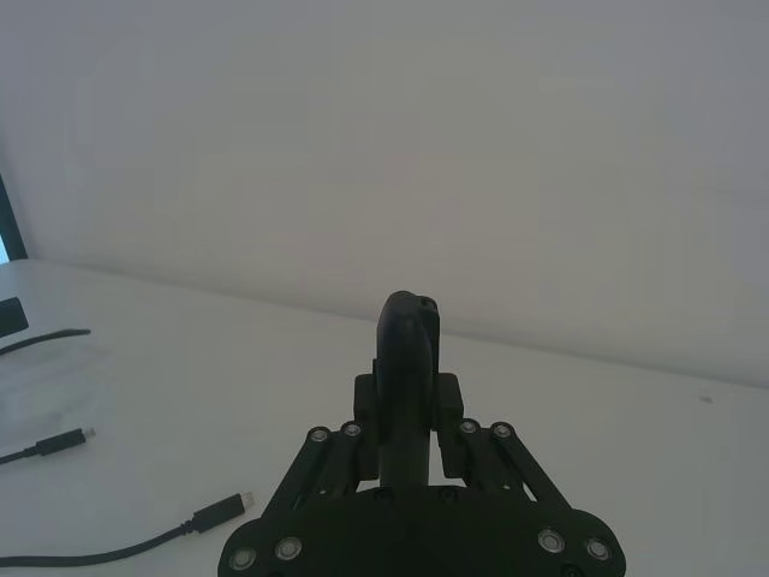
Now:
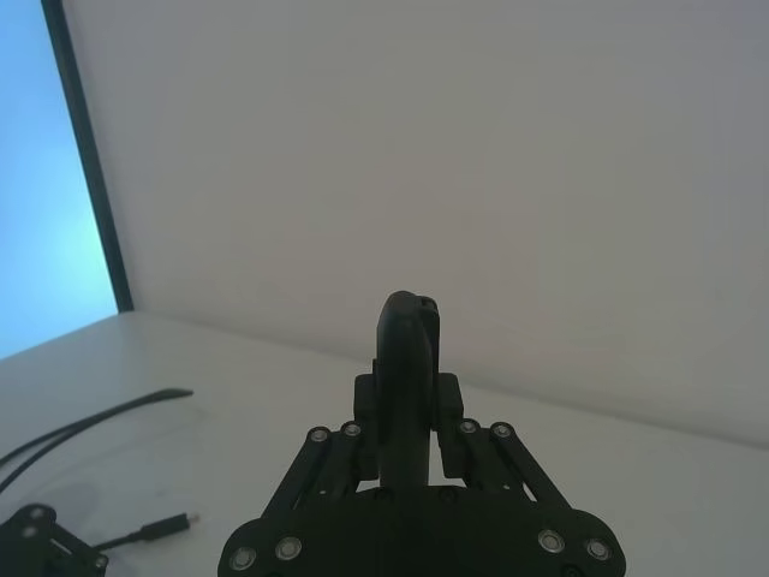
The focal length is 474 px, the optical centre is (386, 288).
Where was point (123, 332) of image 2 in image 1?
[15, 280]
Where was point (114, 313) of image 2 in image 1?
[6, 261]
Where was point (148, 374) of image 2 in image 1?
[43, 318]
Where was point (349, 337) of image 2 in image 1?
[250, 279]
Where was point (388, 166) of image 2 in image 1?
[280, 114]
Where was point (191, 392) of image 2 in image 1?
[88, 331]
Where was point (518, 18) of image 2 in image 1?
out of view
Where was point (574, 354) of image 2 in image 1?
[449, 288]
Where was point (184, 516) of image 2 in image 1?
[79, 431]
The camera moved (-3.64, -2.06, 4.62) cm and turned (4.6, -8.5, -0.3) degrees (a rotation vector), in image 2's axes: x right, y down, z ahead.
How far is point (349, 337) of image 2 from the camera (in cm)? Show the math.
Same point in image 1: (250, 279)
Lens distortion: small
Without the rotation = (250, 279) rotated by (-4.6, 8.5, 0.3) degrees = (323, 316)
Parallax in x = 323 - 349 = -26 px
Pixels from centre = 323 - 386 = -63 px
Depth = (focal length * move right - pixels from centre * move ahead) / parallax = (474 * (-3.64) - (-63) * 4.62) / (-26) = (-1725.36 - (-291.06)) / (-26) = -1434.3 / (-26) = 55.2 cm
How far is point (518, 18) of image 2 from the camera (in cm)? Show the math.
Same point in image 1: out of view, so can't triangulate
Depth by eye ≈ 37.6 cm
